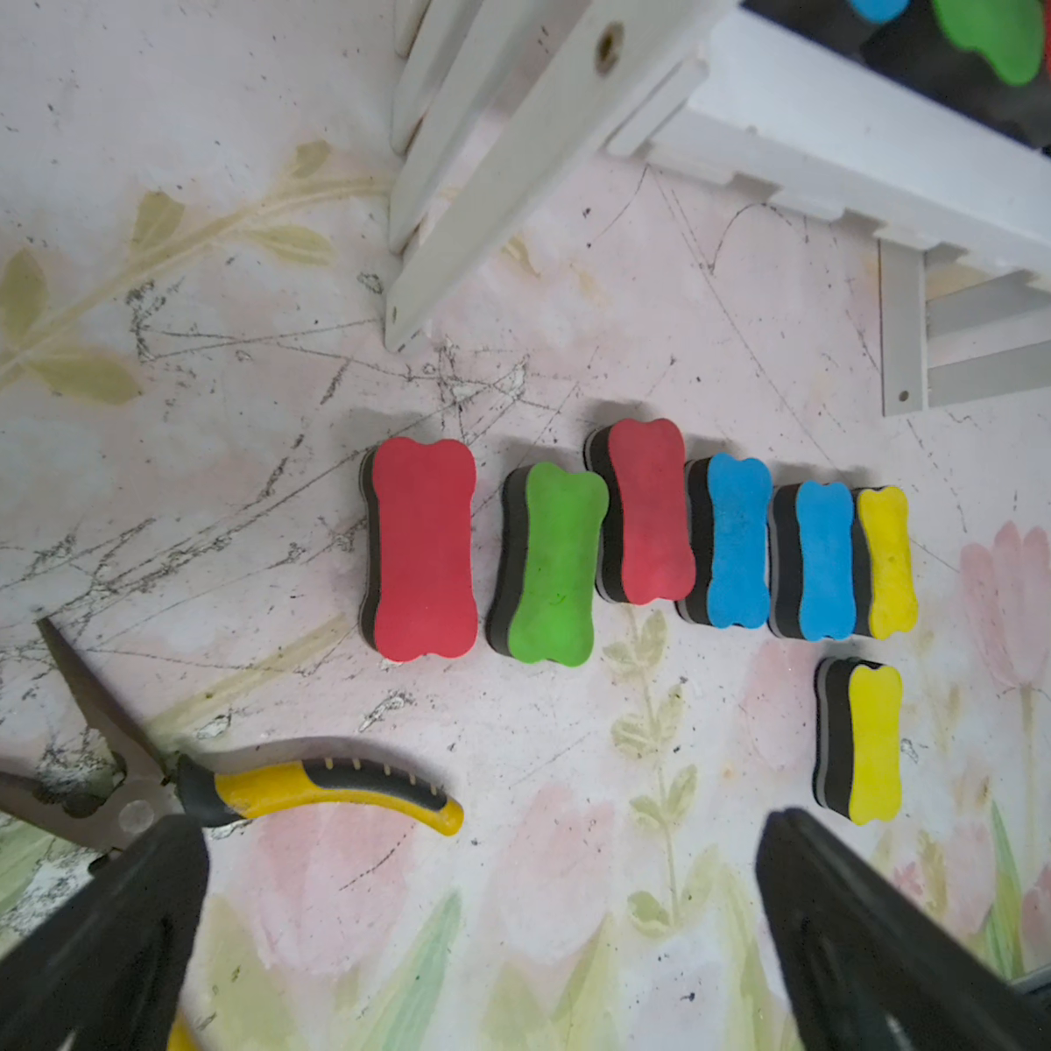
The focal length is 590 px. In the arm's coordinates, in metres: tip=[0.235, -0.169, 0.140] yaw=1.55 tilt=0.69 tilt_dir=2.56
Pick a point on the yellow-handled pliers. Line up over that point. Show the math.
Yellow-handled pliers: pixel (325, 786)
Where the gripper would land: (342, 699)
Error right in the picture: about -0.009 m
Error up in the picture: about -0.022 m
Picture right, in the arm's axes = (cos(yaw), sin(yaw)) = (cos(1.55), sin(1.55)) = (0.021, 1.000)
Picture up, in the arm's axes = (-sin(yaw), cos(yaw)) = (-1.000, 0.021)
Move = error right * picture right + error up * picture up = -0.009 * (0.021, 1.000) + (-0.022) * (-1.000, 0.021) = (0.022, -0.009) m
Goal = tip + move = (0.235, -0.169) + (0.022, -0.009) = (0.257, -0.178) m
Length of the move = sqrt(0.022^2 + (-0.009)^2) = 0.024 m
Lined up already (within 0.02 m)? 0.024 >= 0.02, so no
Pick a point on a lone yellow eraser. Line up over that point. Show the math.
Lone yellow eraser: pixel (872, 742)
Where the gripper would land: (342, 699)
Error right in the picture: about 0.255 m
Error up in the picture: about -0.037 m
Picture right, in the arm's axes = (cos(yaw), sin(yaw)) = (cos(1.55), sin(1.55)) = (0.021, 1.000)
Picture up, in the arm's axes = (-sin(yaw), cos(yaw)) = (-1.000, 0.021)
Move = error right * picture right + error up * picture up = 0.255 * (0.021, 1.000) + (-0.037) * (-1.000, 0.021) = (0.042, 0.254) m
Goal = tip + move = (0.235, -0.169) + (0.042, 0.254) = (0.277, 0.085) m
Length of the move = sqrt(0.042^2 + 0.254^2) = 0.257 m
Lined up already (within 0.02 m)? 0.257 >= 0.02, so no
